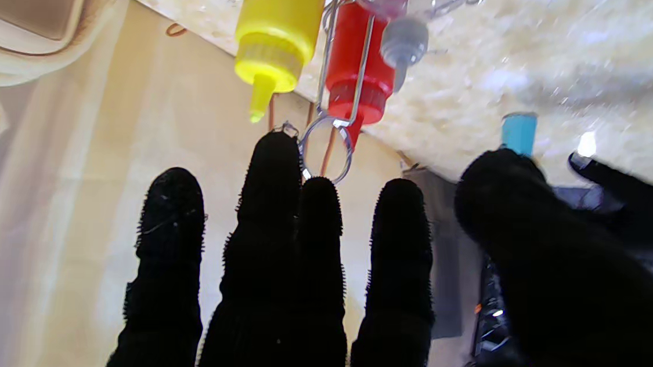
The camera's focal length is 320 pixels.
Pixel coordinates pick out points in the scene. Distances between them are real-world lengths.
* **direct distance point (x=171, y=45)–point (x=136, y=192):** 0.185 meters
* **true distance point (x=580, y=135) to point (x=136, y=112):** 0.649 meters
* **camera proximity point (x=171, y=45) vs point (x=25, y=127):** Point (x=25, y=127)
* **point (x=502, y=36) vs point (x=580, y=135) farther:** Point (x=580, y=135)
* **sensor-to-point (x=89, y=257) distance:** 0.297 meters
* **point (x=136, y=192) depth from viewpoint:** 0.332 meters
* **camera depth of point (x=136, y=112):** 0.339 meters
